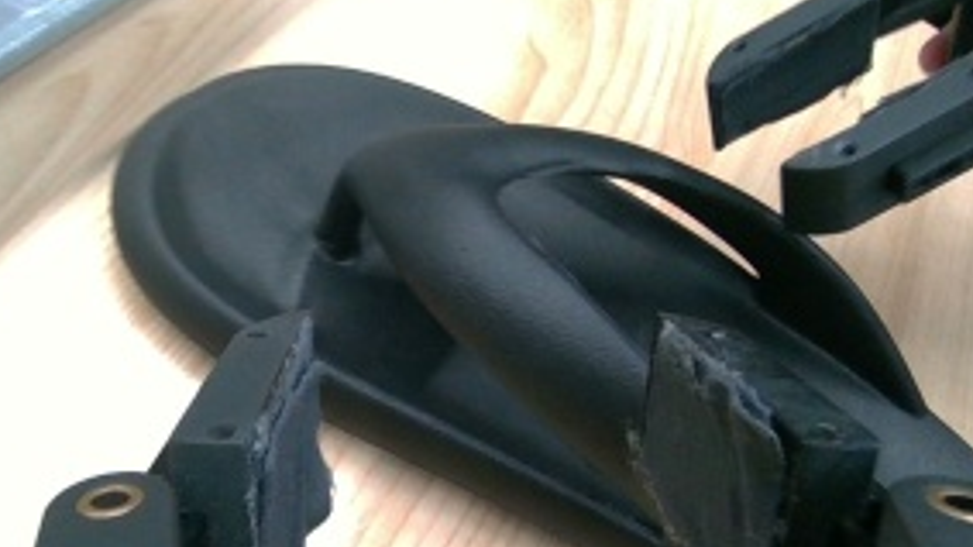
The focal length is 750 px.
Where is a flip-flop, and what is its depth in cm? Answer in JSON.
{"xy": [558, 345], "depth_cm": 13.6}
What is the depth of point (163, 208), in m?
0.193
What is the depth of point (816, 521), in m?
0.075
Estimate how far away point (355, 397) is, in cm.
18.4
